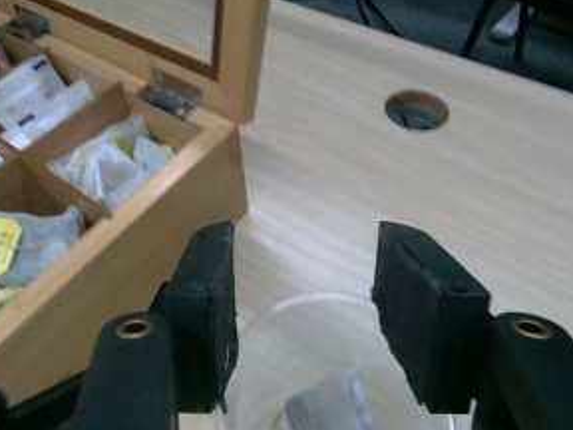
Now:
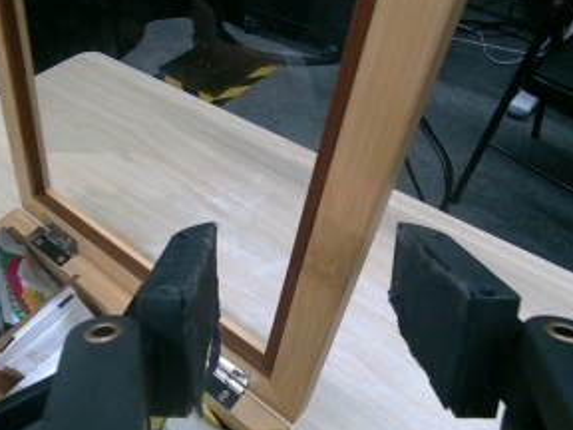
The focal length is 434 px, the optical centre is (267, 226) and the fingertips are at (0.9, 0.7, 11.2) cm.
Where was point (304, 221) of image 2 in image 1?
out of view
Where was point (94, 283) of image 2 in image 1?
[65, 49]
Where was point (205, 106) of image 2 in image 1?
out of view
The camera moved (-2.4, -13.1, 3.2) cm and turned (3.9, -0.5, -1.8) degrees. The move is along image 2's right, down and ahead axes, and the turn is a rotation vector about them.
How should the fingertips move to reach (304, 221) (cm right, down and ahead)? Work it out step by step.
In image 1: out of view, so can't triangulate
Depth ≈ 14.9 cm
Right of the camera = (x - centre x) · depth / focal length = (304 - 267) · 14.9 / 434 = 1.3 cm
Down from the camera = (y - centre y) · depth / focal length = (221 - 226) · 14.9 / 434 = -0.2 cm
From the fingertips = (right, down, depth) - fingertips = (1.3, -0.2, 14.9) - (0.9, 0.7, 11.2) = (0.4, -0.9, 3.7) cm
Is that point where the fingertips would close? no
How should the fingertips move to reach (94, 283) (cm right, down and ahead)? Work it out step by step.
In image 1: (65, 49)
Lens distortion: small
Corrected for the turn = (65, 49) rotated by (-3.9, 0.5, 1.8) degrees = (80, 77)
Parallax in y = 77 - 283 = -206 px
Pixels from centre = 77 - 226 = -149 px
Depth = (focal length · move down - pixels from centre · move ahead) / parallax = (434 · (-13.1) - (-149) · 3.2) / (-206) = (-5685.4 - (-476.8)) / (-206) = -5208.6 / (-206) = 25.3 cm
Right of the camera = (x - centre x) · depth / focal length = (94 - 267) · 25.3 / 434 = -10.1 cm
Down from the camera = (y - centre y) · depth / focal length = (283 - 226) · 25.3 / 434 = 3.3 cm
From the fingertips = (right, down, depth) - fingertips = (-10.1, 3.3, 25.3) - (0.9, 0.7, 11.2) = (-11.0, 2.6, 14.1) cm
Is that point where the fingertips would close? no
